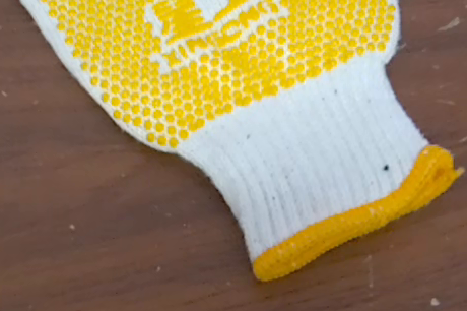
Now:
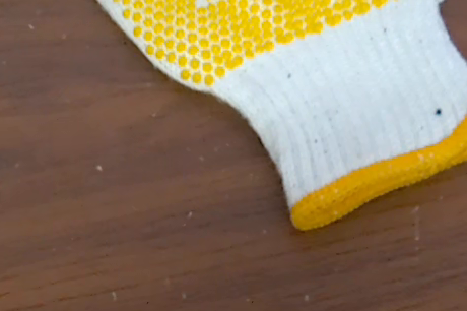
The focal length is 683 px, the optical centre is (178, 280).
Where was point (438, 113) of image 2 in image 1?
[385, 168]
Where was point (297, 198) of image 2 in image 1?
[259, 252]
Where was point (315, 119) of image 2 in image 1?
[273, 177]
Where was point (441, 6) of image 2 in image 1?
[386, 67]
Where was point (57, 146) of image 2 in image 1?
[31, 207]
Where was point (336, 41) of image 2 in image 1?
[290, 102]
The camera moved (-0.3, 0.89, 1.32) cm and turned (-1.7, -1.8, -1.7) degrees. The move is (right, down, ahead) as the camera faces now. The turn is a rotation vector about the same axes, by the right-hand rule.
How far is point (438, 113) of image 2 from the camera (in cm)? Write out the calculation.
Same point in image 1: (385, 168)
Lens distortion: small, but non-square pixels can throw off triangulation
Estimated depth: about 20.8 cm
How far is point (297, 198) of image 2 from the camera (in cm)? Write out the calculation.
Same point in image 1: (259, 252)
Lens distortion: small, but non-square pixels can throw off triangulation
Estimated depth: about 20.4 cm
